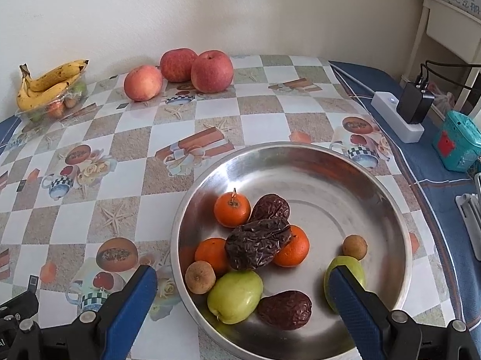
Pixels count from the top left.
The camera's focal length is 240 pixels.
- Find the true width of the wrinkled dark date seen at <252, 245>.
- 3.4 centimeters.
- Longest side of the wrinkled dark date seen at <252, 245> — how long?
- 5.2 centimeters.
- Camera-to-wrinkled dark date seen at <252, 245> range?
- 17.1 centimeters.
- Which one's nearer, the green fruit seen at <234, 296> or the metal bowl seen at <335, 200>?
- The green fruit.
